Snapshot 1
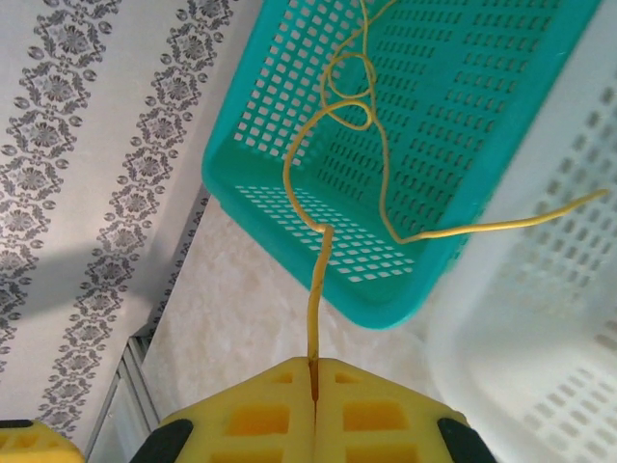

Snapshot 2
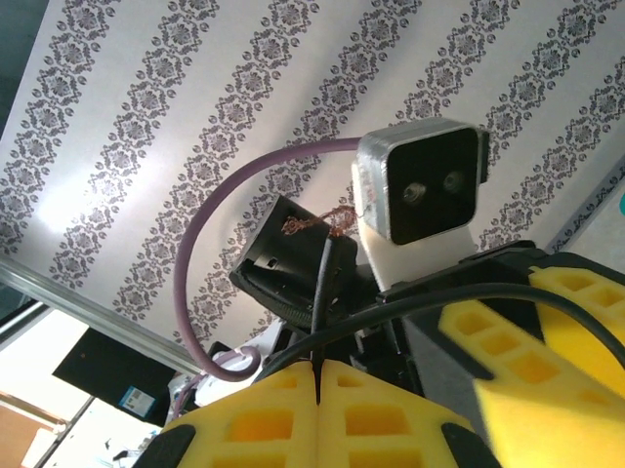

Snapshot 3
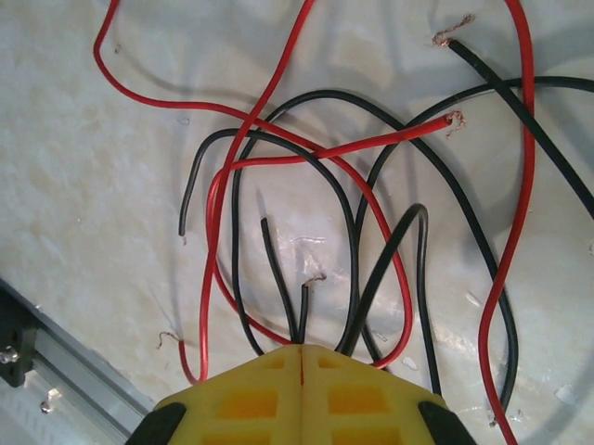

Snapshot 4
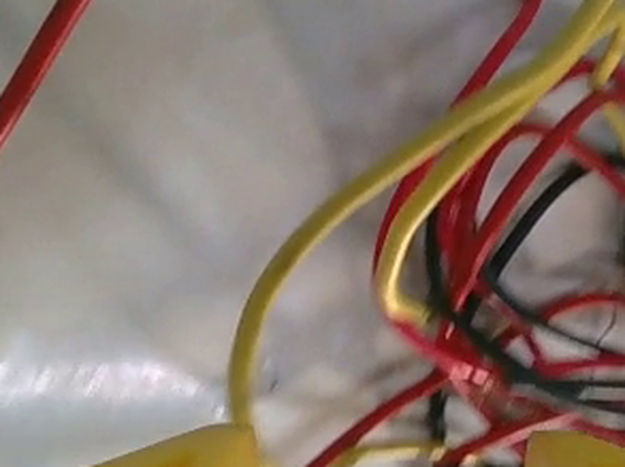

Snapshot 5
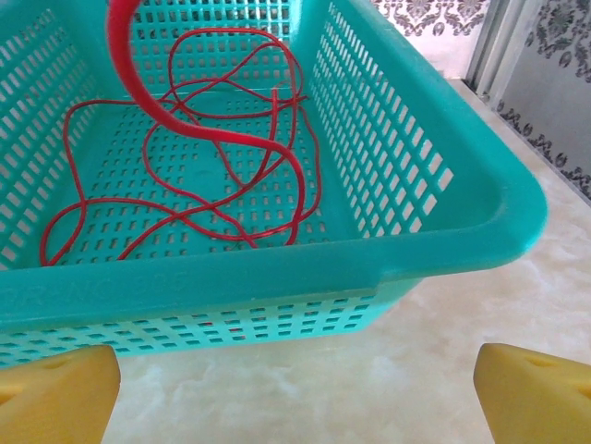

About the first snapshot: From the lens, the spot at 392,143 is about 0.33 m away.
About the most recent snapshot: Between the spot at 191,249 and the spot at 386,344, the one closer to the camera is the spot at 386,344.
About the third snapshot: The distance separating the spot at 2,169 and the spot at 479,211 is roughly 0.30 m.
